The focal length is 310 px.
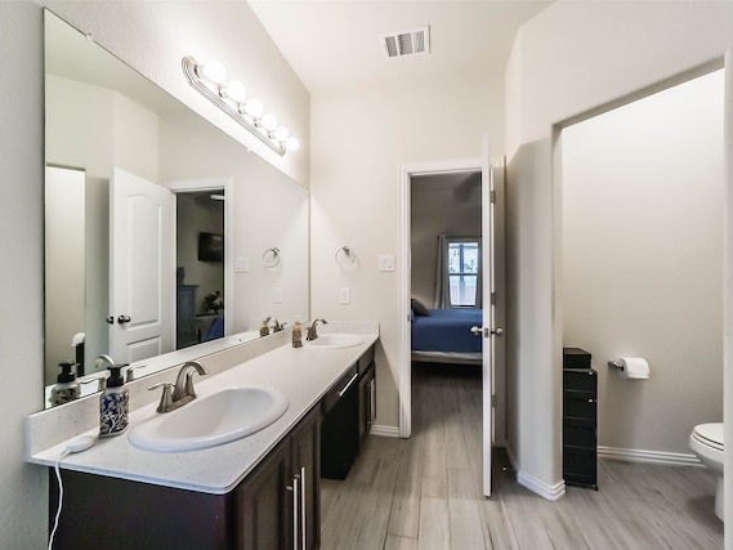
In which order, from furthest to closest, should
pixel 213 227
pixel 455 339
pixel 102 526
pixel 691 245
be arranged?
pixel 455 339, pixel 691 245, pixel 213 227, pixel 102 526

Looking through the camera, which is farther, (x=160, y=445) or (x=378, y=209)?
(x=378, y=209)

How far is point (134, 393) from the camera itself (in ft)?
3.43

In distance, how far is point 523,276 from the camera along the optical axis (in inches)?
73.8

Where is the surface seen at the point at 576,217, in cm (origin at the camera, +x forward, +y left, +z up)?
(213, -144, 40)

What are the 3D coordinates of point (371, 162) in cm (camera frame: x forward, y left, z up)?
(242, -4, 88)

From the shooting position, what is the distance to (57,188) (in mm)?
851

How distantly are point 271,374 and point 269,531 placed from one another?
26.4 inches

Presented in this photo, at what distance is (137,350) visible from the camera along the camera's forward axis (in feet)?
3.68

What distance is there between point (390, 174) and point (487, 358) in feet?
4.89

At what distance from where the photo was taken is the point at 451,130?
2.31 meters

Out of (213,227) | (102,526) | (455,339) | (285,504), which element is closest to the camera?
(102,526)

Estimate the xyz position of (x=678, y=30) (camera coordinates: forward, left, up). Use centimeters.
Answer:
(121, -121, 95)

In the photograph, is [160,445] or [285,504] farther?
[285,504]

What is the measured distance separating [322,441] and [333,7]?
247 centimetres

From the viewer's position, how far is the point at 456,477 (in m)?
1.88

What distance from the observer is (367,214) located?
2.42 m

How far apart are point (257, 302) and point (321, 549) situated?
1262 millimetres

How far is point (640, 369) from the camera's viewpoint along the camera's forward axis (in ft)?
6.43

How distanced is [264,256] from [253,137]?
71cm

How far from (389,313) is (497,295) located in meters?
0.80

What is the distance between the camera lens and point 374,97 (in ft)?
7.95

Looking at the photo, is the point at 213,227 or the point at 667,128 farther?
the point at 667,128
